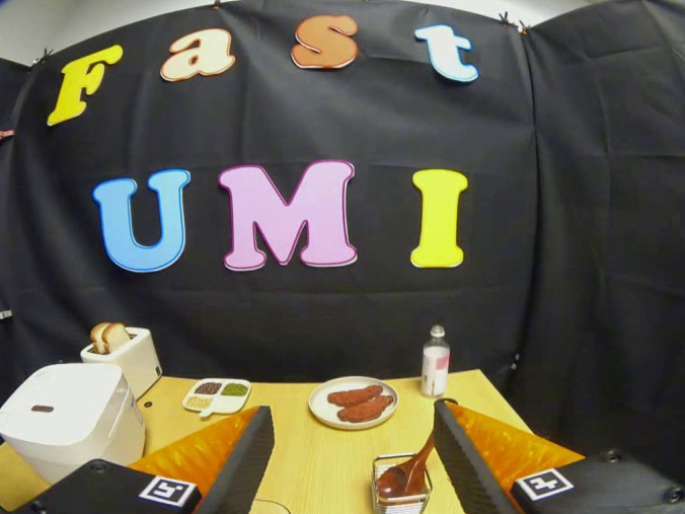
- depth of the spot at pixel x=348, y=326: 89.5 centimeters.
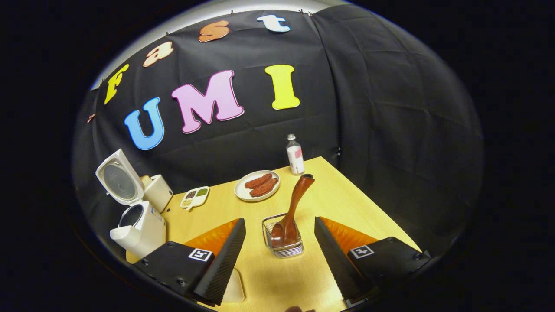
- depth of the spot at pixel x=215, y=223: 40.8 centimeters.
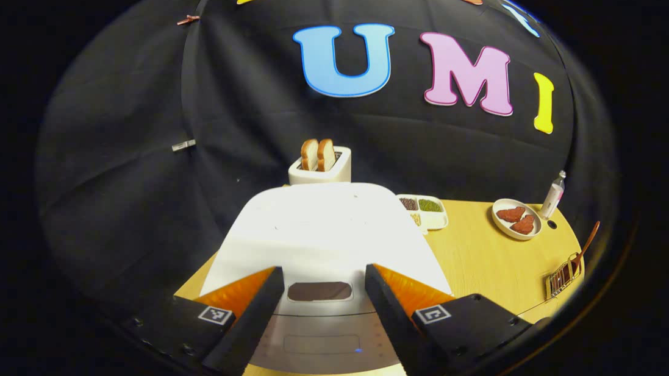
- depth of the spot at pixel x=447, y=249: 36.6 centimeters.
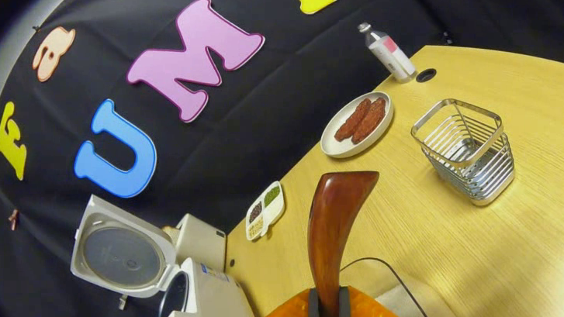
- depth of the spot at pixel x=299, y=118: 76.4 centimeters.
